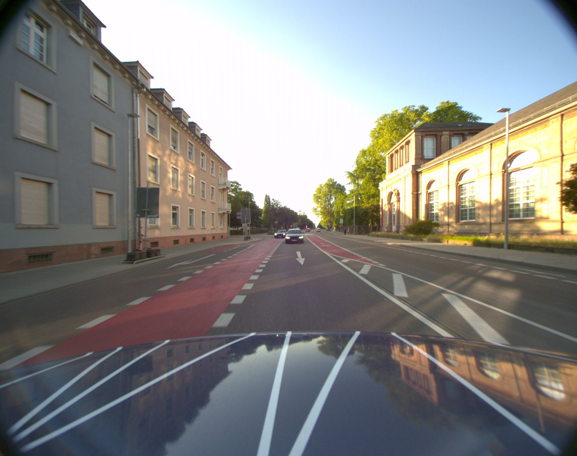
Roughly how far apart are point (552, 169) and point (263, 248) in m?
22.3

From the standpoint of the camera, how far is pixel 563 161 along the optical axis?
14.3m

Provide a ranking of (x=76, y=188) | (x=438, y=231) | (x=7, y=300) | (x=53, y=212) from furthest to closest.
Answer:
(x=438, y=231)
(x=76, y=188)
(x=53, y=212)
(x=7, y=300)

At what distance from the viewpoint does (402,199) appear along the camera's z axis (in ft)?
109

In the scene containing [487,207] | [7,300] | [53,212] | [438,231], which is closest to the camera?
[7,300]

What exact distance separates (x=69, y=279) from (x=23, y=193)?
13.6 ft

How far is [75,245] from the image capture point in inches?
382

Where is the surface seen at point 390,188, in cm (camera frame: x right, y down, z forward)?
(1867, -769, 3742)

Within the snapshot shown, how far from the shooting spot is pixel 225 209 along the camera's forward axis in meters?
28.2

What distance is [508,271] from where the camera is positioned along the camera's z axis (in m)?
8.08

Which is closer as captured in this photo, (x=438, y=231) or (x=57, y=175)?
(x=57, y=175)

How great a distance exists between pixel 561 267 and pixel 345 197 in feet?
169

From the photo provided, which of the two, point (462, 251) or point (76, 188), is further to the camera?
point (462, 251)

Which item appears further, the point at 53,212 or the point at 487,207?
the point at 487,207

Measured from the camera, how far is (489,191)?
63.7 ft

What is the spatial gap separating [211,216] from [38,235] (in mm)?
17336

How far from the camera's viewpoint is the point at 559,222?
47.2 ft

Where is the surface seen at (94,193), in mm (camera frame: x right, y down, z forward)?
(-10250, -1920, 10661)

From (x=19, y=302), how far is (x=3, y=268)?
159 inches

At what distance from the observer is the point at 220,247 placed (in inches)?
734

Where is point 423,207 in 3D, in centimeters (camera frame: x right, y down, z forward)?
(1914, -320, 2902)

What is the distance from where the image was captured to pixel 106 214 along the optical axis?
37.7 feet

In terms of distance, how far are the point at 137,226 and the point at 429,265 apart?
56.4ft
